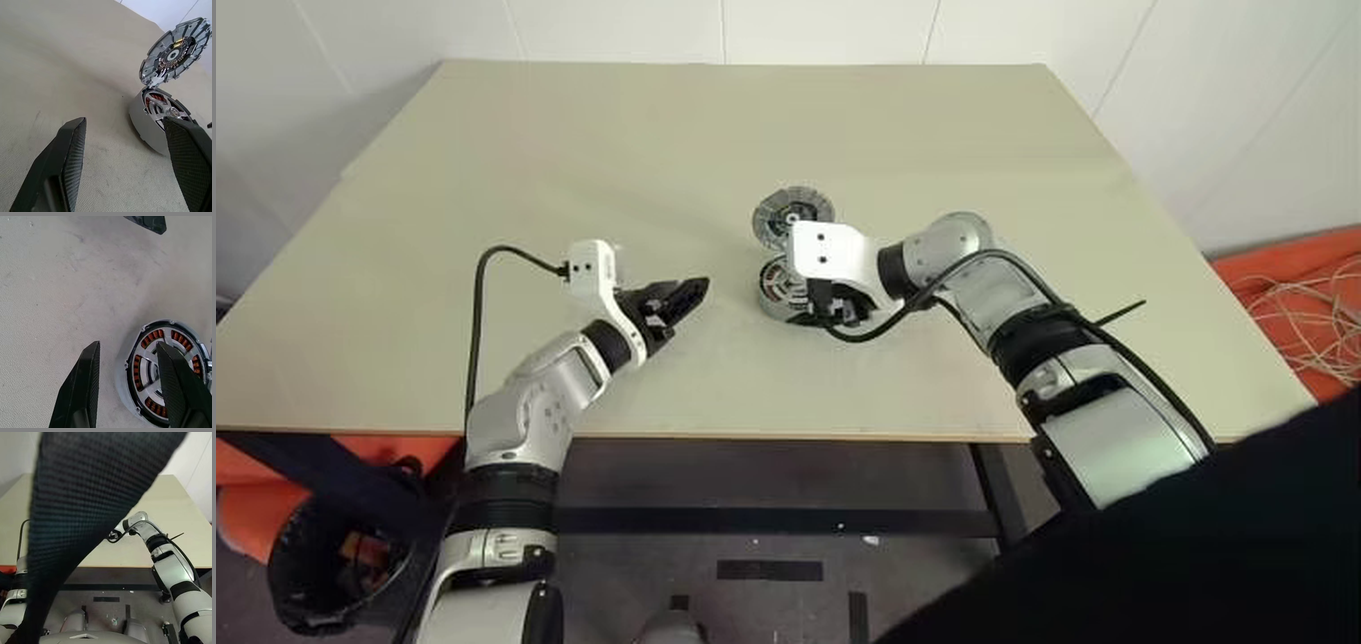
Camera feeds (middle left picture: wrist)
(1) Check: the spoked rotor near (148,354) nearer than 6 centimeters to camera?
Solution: no
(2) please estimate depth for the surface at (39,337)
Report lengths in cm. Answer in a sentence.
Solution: The depth of the surface at (39,337) is 14.9 centimeters.
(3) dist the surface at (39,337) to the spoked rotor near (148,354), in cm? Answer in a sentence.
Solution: distance from the surface at (39,337) to the spoked rotor near (148,354) is roughly 9.3 centimeters
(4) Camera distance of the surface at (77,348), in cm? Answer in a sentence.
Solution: The surface at (77,348) is at a depth of 15.8 centimeters.
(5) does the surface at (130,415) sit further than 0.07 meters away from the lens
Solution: yes
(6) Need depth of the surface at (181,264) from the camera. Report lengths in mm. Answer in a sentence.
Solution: Seen from the camera, the surface at (181,264) lies at a depth of 236 millimeters.
